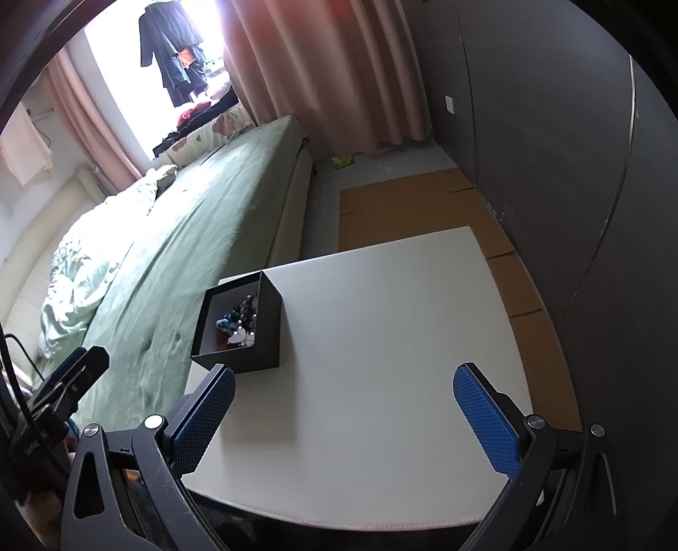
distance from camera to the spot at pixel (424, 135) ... 53.7 in
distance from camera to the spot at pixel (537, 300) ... 25.4 in
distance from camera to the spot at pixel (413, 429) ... 8.4 in
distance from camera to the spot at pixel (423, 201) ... 42.6 in
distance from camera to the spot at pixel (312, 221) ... 48.9 in
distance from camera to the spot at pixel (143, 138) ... 52.8 in
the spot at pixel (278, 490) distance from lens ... 8.1 in
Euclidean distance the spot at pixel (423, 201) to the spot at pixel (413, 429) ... 41.8 in
